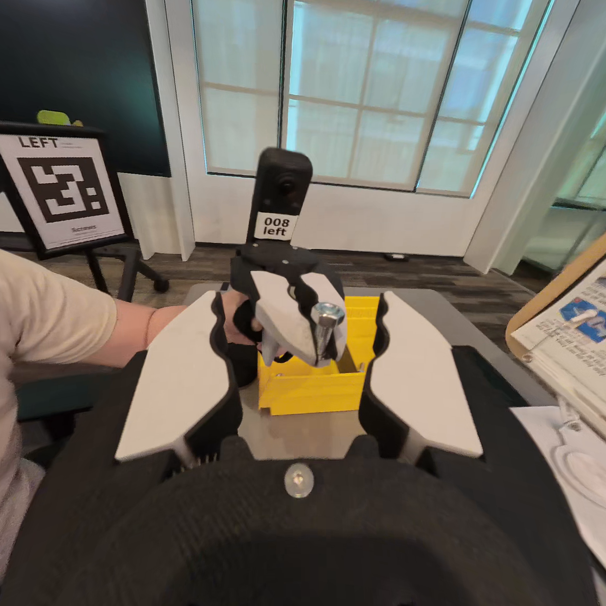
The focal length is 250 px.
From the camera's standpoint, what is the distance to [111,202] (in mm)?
765

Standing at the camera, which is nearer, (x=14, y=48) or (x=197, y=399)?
(x=197, y=399)

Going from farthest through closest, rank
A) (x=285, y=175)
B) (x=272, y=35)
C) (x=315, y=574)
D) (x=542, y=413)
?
1. (x=272, y=35)
2. (x=542, y=413)
3. (x=285, y=175)
4. (x=315, y=574)

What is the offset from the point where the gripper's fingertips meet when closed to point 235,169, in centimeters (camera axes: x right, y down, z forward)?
(-68.7, -135.7, 244.1)

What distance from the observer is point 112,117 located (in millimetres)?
1073

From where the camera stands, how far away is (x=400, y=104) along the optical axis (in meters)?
2.46

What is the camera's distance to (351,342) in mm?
570

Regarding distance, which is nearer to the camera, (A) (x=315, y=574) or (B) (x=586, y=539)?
(A) (x=315, y=574)

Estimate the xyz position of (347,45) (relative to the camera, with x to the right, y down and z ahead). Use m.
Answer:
(0.381, -2.227, 2.197)

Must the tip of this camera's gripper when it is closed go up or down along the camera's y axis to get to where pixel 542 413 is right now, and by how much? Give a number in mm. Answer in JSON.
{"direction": "down", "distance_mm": 201}

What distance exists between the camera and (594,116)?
2299 mm

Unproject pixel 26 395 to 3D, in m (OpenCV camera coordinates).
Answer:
(-0.549, 0.183, 0.505)

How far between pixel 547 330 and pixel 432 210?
10.100ft

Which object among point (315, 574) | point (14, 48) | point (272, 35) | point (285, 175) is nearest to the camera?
point (315, 574)

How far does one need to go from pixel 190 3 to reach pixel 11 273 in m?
2.82

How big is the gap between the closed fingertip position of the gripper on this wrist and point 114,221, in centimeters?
90.2

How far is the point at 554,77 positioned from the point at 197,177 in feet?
11.34

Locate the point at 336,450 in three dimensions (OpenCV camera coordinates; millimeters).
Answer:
(48, 213, 366)

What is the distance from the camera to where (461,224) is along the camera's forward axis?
3.10m

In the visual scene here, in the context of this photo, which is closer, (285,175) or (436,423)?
(436,423)

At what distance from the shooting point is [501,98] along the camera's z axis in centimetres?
251.8

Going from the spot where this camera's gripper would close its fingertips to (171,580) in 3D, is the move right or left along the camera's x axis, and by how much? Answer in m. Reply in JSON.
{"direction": "left", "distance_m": 0.018}

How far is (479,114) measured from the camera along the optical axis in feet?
8.42

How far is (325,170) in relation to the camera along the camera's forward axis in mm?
2695

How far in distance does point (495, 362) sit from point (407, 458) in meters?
0.64

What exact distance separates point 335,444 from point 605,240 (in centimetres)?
46.4

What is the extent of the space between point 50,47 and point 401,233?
302.4 centimetres
